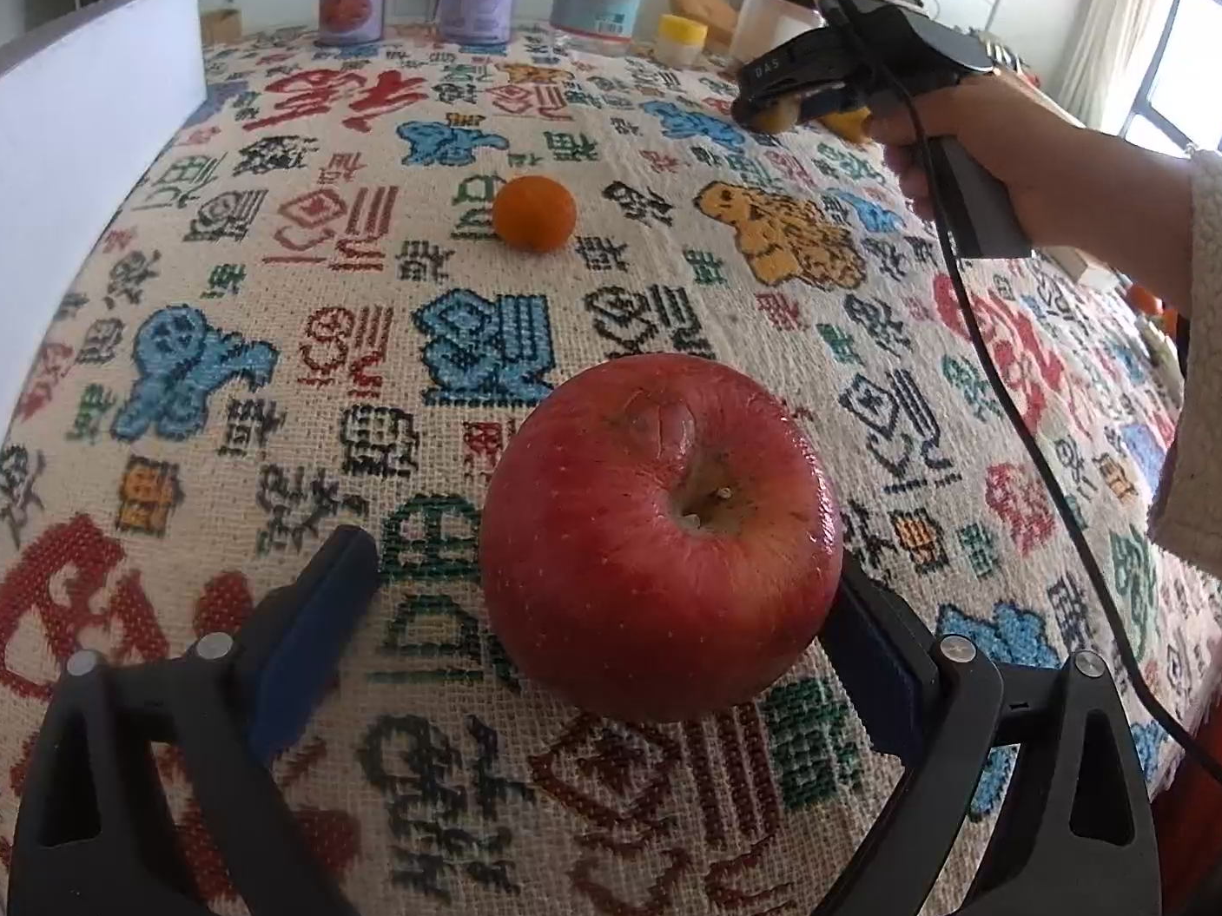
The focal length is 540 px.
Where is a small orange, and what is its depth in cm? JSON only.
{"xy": [534, 213], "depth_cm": 18.5}
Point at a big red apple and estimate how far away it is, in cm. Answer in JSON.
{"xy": [663, 538], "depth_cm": 7.7}
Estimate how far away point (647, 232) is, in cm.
21.8
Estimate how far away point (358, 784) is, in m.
0.078
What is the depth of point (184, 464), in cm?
11.4
